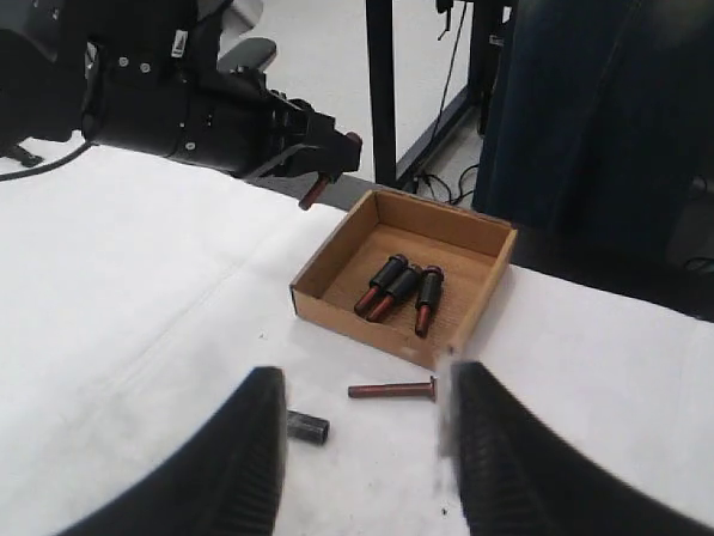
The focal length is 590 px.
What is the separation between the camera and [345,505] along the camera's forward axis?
0.41 meters

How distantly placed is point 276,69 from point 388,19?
1.22 metres

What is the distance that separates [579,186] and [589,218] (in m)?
0.09

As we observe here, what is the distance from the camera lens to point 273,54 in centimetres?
113.4

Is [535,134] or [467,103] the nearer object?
[535,134]

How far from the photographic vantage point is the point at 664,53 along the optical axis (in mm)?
880

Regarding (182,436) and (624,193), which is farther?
(624,193)

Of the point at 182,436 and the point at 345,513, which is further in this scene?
the point at 182,436

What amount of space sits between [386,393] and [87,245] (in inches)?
14.31

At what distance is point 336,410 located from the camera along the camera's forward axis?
0.46 meters

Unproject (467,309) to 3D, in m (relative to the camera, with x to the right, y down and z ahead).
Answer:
(0.098, 0.037, 0.521)

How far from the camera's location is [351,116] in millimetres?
2165

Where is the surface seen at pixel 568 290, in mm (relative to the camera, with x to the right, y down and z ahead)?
(191, 20, 530)

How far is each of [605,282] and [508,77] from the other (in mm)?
659

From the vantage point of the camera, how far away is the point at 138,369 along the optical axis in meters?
0.50

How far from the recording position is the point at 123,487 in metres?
0.43

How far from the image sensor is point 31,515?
1.364ft

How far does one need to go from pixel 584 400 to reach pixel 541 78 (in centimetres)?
69.0

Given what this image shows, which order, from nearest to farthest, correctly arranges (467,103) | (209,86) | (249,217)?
(209,86)
(249,217)
(467,103)

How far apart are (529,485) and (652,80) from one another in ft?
3.30

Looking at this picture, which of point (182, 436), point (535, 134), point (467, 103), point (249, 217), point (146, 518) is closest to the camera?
point (146, 518)

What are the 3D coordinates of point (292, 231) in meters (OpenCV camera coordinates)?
(-0.068, -0.038, 0.615)

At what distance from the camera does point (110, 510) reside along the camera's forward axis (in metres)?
0.07
